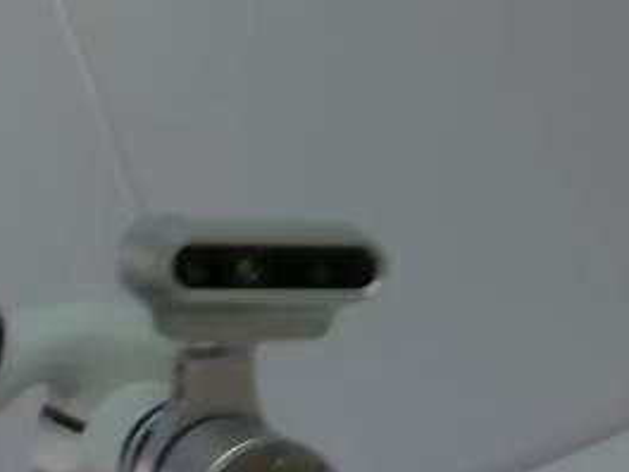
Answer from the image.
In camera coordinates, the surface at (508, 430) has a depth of 1010 mm.
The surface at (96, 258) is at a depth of 933 mm.
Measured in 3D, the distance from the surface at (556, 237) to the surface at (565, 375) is 97 mm.
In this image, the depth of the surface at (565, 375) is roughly 1019 mm.
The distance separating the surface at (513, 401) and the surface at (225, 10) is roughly 335 mm.
